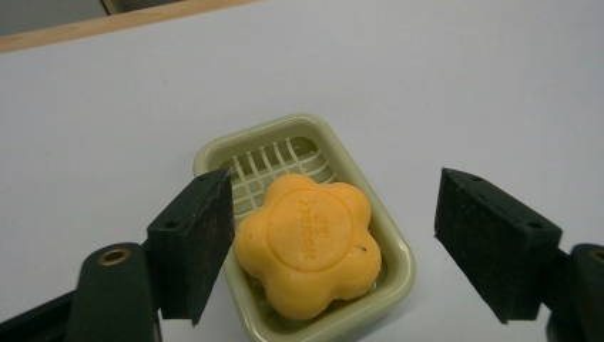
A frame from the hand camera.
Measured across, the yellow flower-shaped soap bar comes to 2.4 inches.
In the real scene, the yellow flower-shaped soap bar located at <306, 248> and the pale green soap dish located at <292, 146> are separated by 3.4 inches, point to point.
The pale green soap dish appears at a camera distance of 7.9 inches.
